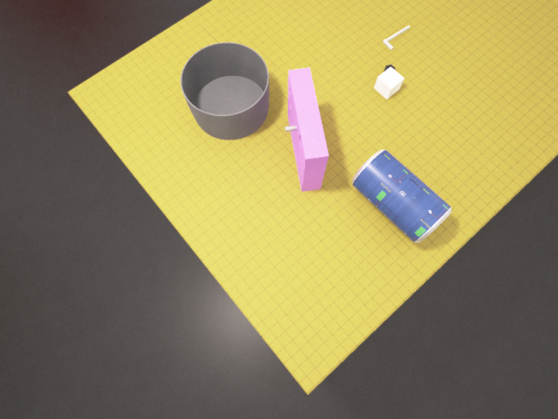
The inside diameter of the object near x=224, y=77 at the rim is 121mm.
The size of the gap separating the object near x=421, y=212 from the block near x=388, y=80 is 113mm.
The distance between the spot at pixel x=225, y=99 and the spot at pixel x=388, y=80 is 255mm.
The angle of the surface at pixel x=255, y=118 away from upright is 2 degrees.
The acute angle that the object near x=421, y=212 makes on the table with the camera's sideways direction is 47 degrees.
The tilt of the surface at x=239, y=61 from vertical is 2 degrees.
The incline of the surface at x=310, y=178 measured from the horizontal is 90 degrees.
